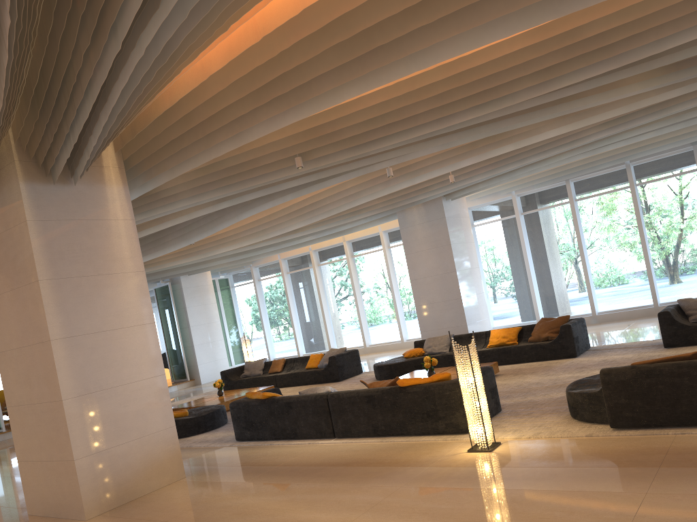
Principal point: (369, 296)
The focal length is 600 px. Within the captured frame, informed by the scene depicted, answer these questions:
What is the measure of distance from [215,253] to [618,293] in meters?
9.89

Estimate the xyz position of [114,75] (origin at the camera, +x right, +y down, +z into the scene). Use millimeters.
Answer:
(-1866, -1619, 4423)

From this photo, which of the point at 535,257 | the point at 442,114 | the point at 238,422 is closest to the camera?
the point at 442,114

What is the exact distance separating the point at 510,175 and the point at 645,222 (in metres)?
3.85

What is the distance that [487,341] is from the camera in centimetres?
1159

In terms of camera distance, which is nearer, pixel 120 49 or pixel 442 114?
pixel 120 49

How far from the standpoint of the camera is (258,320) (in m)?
21.2

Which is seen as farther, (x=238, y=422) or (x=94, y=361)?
(x=238, y=422)

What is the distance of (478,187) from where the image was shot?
1295 centimetres

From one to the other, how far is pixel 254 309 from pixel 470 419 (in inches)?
637

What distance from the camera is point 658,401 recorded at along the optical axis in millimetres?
5321

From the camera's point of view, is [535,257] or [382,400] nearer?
[382,400]

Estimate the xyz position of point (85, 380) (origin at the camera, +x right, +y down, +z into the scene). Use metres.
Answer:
(-3.00, 0.89, 6.38)

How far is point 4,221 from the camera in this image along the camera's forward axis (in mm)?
6419

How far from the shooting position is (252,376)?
1501 cm

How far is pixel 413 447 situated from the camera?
6462 millimetres

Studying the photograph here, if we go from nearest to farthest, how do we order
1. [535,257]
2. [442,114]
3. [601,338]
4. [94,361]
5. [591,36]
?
[591,36] → [94,361] → [442,114] → [601,338] → [535,257]

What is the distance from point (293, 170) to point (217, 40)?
3105 millimetres

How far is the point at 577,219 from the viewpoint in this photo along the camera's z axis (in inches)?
568

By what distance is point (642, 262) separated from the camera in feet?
45.6

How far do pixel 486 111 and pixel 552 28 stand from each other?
1.26 m

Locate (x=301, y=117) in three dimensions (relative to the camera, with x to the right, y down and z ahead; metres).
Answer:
(-0.66, -1.73, 5.87)

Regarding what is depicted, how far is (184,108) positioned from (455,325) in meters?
9.05
